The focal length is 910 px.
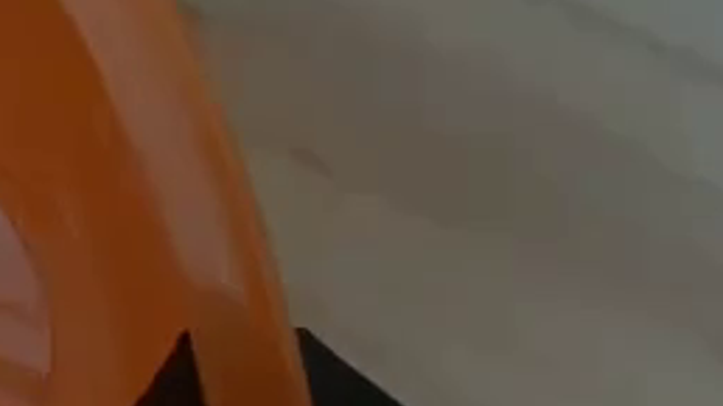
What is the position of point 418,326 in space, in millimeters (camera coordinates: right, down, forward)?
(9, 21, 162)

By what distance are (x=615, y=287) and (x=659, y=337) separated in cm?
1.0

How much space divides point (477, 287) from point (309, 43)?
5.2 centimetres

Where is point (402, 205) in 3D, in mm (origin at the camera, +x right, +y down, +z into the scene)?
(6, 0, 163)

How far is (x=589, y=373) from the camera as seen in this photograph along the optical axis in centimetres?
15.8

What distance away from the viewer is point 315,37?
0.542 feet

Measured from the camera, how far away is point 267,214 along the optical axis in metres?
0.166

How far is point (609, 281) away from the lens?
0.158 metres

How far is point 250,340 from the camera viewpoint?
0.085m

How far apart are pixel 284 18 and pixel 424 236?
0.046m

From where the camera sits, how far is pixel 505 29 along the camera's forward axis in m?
0.161

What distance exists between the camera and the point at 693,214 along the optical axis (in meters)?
0.157

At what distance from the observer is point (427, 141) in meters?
0.162

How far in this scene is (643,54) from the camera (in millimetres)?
158

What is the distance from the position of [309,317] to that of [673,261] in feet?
0.193

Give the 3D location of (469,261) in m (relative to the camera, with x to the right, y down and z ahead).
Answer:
(0.017, 0.010, 0.161)
